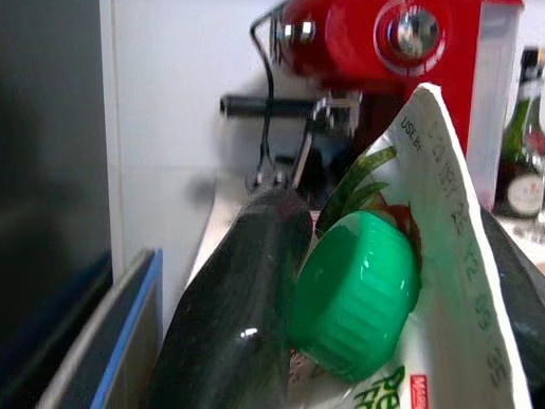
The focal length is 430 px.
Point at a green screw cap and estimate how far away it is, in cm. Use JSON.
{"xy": [355, 296], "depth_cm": 7.3}
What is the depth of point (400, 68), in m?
0.426
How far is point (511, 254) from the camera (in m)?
0.071
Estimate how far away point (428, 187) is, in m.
0.082
